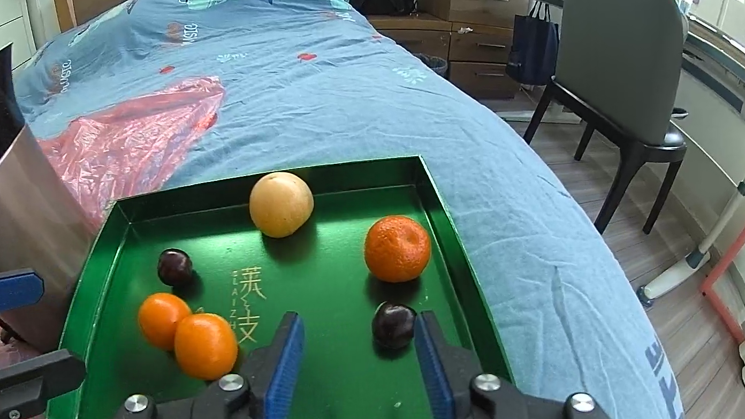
Can you estimate how wide the yellow fruit @ [280, 197] actually is in inches? Write numbers in words. -> Two inches
From the camera's point of view, is the pink plastic sheet @ [126, 149] or the yellow fruit @ [280, 197] farther away? -> The pink plastic sheet
The green tray — depth in inches? Write numbers in words. -> Seven inches
I want to know how far the yellow fruit @ [280, 197] is from the green tray @ [355, 398]. [inches] Write numbers in words. -> Six inches
